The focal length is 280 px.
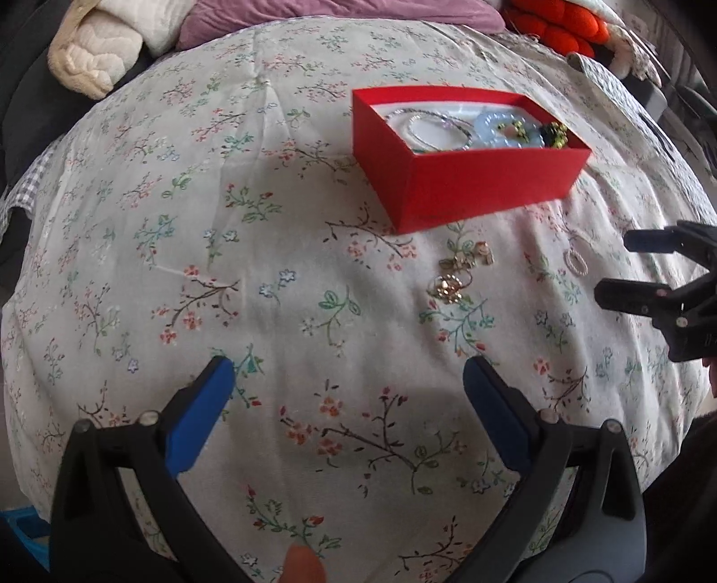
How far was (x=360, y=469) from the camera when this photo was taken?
0.348 ft

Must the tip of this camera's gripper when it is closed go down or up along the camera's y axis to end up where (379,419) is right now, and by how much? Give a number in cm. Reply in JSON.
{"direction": "down", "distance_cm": 2.9}

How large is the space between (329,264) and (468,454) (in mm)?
127

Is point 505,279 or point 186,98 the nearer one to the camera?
point 505,279

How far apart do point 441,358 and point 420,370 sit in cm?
1.3

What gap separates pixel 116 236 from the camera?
0.176 m

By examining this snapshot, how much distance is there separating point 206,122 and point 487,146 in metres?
0.271

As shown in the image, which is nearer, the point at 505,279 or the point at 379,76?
the point at 505,279

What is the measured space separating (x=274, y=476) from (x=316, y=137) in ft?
0.801

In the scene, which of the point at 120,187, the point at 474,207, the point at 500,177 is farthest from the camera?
the point at 120,187

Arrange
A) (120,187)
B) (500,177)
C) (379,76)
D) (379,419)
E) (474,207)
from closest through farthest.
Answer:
(379,419) → (500,177) → (474,207) → (120,187) → (379,76)

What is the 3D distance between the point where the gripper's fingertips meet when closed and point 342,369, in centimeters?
0.8

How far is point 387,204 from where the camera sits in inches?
6.73

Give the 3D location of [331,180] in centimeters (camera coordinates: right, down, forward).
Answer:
(-1.1, -7.3, 18.9)

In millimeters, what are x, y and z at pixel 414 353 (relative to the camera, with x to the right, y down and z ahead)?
(34, 36, 134)

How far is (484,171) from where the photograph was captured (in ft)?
0.445

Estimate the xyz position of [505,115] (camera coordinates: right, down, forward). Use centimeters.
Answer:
(13.7, -14.4, 17.7)

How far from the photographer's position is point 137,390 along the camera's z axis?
0.117 meters

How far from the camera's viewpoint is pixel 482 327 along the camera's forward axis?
141 mm

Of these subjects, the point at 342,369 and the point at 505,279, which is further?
the point at 505,279

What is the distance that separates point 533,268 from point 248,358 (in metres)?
0.183

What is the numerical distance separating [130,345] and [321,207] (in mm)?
155

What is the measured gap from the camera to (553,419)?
0.060m

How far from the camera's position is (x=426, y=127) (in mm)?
167

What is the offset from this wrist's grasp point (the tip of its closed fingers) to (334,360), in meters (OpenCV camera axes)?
(-0.006, 0.004, 0.003)

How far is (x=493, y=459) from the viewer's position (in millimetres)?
101

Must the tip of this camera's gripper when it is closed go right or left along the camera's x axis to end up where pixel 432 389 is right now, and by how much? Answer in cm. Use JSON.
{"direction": "right", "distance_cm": 4.2}
